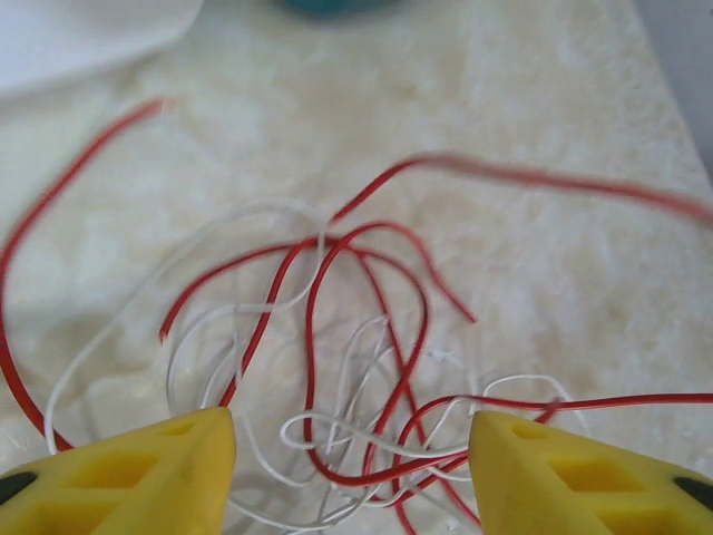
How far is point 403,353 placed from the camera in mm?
213

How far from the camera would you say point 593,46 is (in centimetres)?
39.6

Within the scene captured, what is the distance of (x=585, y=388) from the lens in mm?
277

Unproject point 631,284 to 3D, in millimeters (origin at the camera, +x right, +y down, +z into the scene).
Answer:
(217, 10, 333)

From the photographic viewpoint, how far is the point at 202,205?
17.9 centimetres

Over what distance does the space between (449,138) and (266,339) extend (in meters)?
0.168

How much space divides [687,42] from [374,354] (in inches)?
22.88

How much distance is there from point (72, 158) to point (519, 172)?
25.6 cm

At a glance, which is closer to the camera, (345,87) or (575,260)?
(345,87)

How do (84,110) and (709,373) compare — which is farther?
(709,373)

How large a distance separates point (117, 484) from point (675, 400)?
0.385m

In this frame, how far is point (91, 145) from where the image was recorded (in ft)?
0.536

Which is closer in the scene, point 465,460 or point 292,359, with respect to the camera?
point 292,359

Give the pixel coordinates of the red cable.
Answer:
(535,176)

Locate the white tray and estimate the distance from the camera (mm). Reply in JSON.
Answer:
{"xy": [78, 33], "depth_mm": 134}

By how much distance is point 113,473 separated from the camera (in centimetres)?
7.2

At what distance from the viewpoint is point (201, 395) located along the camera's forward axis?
163 millimetres

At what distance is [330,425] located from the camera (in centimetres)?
18.5

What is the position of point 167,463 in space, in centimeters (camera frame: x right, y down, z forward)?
(-2.8, 3.0, 6.8)
